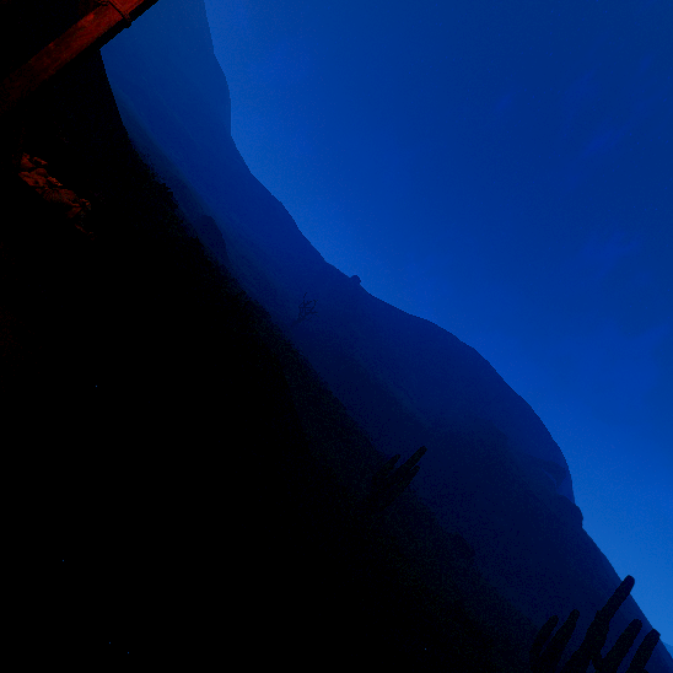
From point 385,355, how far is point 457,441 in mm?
22928

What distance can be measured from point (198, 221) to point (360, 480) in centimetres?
4048

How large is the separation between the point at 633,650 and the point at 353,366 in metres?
42.9

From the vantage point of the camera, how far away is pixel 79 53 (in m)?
5.07

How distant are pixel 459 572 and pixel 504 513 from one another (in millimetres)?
23511

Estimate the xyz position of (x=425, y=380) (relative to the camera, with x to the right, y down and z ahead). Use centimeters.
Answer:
(1807, 897, 7867)

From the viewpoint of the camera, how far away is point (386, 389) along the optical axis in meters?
60.1

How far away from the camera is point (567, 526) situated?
50.6m

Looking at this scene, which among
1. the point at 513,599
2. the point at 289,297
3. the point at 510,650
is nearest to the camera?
the point at 510,650

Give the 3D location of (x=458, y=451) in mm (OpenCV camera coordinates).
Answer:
(17327, 16337, 54470)

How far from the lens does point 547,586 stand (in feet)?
126

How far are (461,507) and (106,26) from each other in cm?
4805

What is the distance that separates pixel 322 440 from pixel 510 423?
66547 mm

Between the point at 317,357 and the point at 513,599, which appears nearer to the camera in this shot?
the point at 513,599

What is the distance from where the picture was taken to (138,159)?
12.0 meters

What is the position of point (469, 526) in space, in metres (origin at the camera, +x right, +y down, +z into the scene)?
(14.49, 20.66, 41.39)

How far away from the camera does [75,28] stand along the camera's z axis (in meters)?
5.02

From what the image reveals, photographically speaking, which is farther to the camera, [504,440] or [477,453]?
[504,440]

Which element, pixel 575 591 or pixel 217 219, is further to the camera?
pixel 217 219

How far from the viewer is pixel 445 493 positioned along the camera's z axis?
4486 centimetres

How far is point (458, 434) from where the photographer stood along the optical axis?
59521mm

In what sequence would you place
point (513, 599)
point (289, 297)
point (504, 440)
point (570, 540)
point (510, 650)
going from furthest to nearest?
point (289, 297)
point (504, 440)
point (570, 540)
point (513, 599)
point (510, 650)

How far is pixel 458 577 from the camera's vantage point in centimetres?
2491
